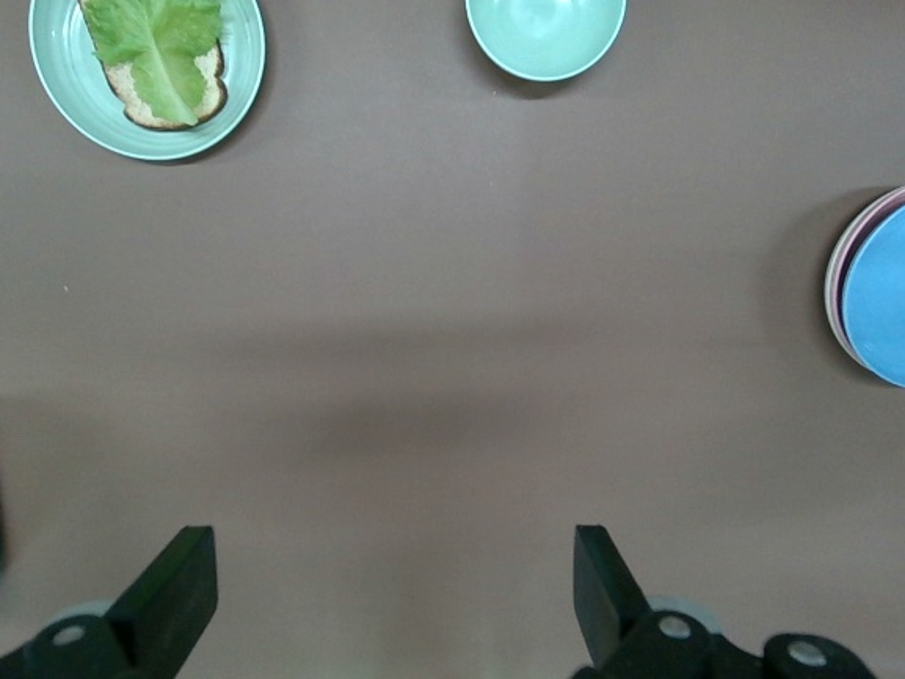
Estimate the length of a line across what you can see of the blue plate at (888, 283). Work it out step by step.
Real size ~ 16.1 cm
Edge pixels: (886, 218), (886, 380)
Size in pixels = 380 - 218 = 162 px
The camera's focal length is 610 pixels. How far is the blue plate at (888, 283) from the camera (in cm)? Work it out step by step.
Distance = focal length * real size / size in pixels = 610 * 16.1 / 162 = 60.6 cm
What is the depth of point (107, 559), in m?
0.634
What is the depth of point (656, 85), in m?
0.568
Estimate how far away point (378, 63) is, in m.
0.556
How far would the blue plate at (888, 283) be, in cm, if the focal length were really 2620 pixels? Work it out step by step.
Distance = focal length * real size / size in pixels = 2620 * 16.1 / 162 = 260.4 cm
